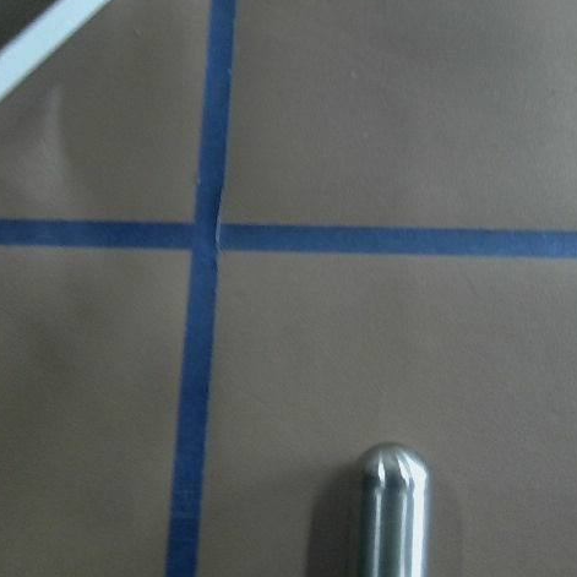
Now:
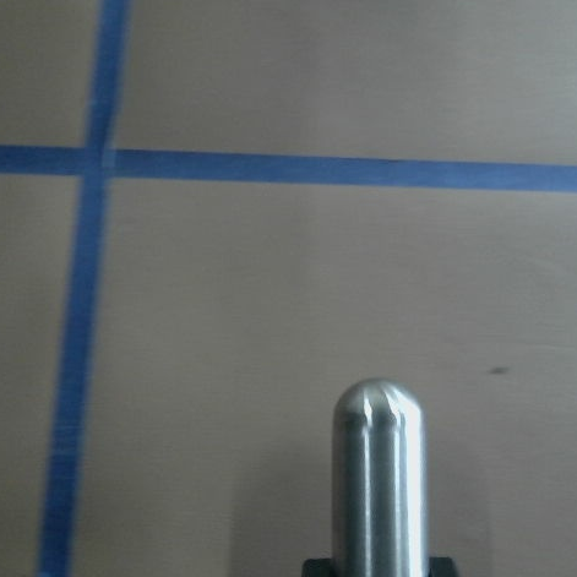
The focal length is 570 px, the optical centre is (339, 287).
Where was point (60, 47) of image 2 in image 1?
[170, 126]
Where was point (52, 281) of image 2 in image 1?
[169, 351]
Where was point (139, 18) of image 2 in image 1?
[242, 96]
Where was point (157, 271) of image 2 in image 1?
[266, 341]
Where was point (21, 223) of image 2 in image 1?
[139, 296]
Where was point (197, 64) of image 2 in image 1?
[299, 139]
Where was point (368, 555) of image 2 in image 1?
out of view
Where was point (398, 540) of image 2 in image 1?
out of view
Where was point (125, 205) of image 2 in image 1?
[235, 277]
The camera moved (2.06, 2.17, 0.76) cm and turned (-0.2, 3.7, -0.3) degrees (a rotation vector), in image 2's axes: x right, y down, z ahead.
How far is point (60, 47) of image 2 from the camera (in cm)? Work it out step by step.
Same point in image 1: (170, 126)
Lens distortion: small
With the camera's turn undone = (170, 126) rotated by (0.2, -3.7, 0.3) degrees = (130, 119)
Disparity in y = 119 - 47 = 72 px
Pixels from centre = 119 - 287 = -168 px
Depth = (focal length * move down - pixels from centre * move ahead) / disparity = (570 * 2.17 - (-168) * 0.76) / 72 = (1236.9 - (-127.68)) / 72 = 1364.58 / 72 = 19.0 cm
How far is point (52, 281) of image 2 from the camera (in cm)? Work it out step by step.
Same point in image 1: (169, 351)
Lens distortion: small
With the camera's turn undone = (169, 351) rotated by (0.2, -3.7, 0.3) degrees = (128, 349)
Disparity in x = 128 - 52 = 76 px
Pixels from centre = 128 - 339 = -211 px
Depth = (focal length * move right - pixels from centre * move ahead) / disparity = (570 * 2.06 - (-211) * 0.76) / 76 = (1174.2 - (-160.36)) / 76 = 1334.56 / 76 = 17.6 cm
